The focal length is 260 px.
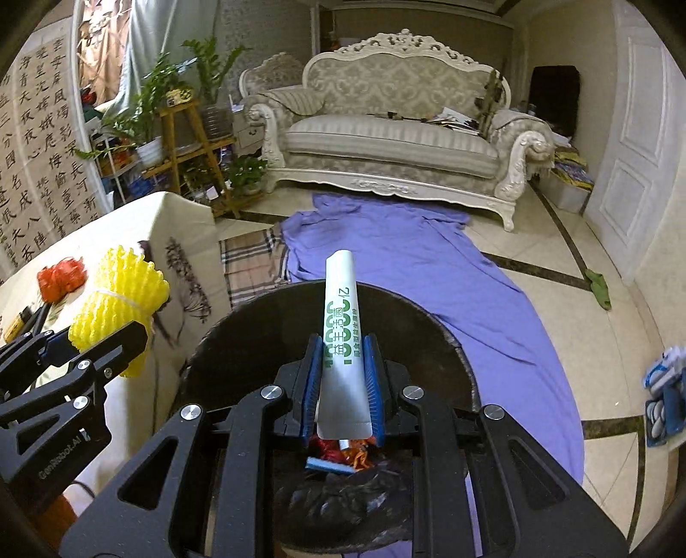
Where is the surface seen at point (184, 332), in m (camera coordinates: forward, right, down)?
(0.304, -0.215, 0.075)

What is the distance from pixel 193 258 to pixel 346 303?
0.424 m

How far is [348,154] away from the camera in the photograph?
1387 mm

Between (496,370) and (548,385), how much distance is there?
233 mm

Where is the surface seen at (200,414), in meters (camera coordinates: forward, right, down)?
(0.063, -0.043, 0.041)

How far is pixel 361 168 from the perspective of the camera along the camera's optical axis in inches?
56.87

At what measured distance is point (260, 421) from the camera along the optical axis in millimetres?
64

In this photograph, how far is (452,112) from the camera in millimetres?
1454

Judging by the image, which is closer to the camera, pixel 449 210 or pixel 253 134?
pixel 449 210

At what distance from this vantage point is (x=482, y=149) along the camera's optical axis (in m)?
1.145

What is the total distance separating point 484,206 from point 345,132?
0.892 meters

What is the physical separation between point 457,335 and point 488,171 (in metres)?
0.922

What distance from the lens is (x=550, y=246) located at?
4.198ft

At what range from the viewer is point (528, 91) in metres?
2.444

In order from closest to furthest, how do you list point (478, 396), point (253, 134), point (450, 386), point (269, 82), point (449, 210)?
1. point (478, 396)
2. point (450, 386)
3. point (449, 210)
4. point (253, 134)
5. point (269, 82)

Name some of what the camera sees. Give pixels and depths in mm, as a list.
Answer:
- plaid cloth (253, 262): 1186 mm
- wooden stand (189, 129): 1104 mm

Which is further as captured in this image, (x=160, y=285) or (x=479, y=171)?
(x=479, y=171)

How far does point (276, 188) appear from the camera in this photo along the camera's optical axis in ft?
5.705
